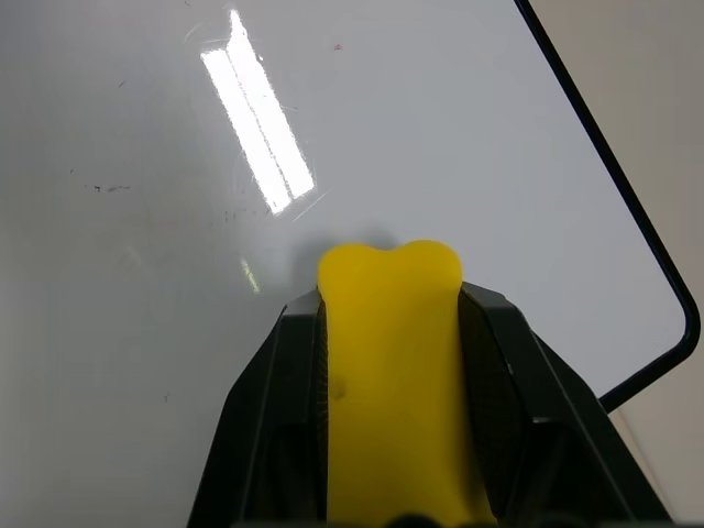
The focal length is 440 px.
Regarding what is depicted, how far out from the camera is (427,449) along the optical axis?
78 millimetres

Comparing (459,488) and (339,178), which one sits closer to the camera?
(459,488)

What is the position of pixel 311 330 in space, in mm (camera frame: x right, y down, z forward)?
(-6, 12, 77)

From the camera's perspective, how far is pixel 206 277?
0.108m

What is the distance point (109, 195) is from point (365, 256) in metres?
0.068

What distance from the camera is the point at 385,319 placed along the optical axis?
3.47 inches

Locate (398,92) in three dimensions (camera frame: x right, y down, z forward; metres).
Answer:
(0.015, -0.049, 0.125)

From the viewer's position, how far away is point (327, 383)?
0.084 m

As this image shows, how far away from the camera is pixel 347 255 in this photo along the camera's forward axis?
95 mm

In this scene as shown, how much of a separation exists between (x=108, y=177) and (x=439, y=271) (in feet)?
0.281

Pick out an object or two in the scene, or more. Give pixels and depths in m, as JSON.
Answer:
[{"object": "yellow eraser", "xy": [391, 364], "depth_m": 0.087}]

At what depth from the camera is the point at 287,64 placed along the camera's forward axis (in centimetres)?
12.2

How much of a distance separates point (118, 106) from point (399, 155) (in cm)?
7.7

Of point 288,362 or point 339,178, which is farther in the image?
point 339,178

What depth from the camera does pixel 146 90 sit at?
0.379 ft

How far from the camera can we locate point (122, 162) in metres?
0.111

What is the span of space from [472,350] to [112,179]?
0.096 m
